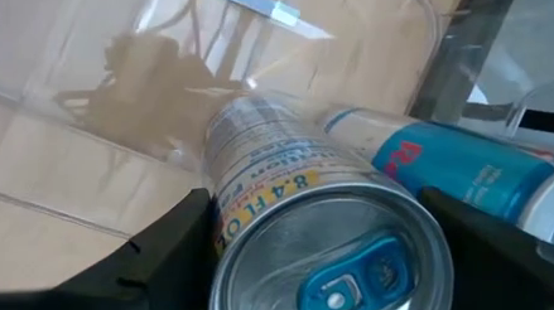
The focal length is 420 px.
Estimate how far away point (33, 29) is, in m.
0.184
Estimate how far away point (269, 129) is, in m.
0.129
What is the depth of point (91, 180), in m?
0.202
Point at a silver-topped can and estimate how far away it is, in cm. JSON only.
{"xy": [335, 279], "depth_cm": 8.5}
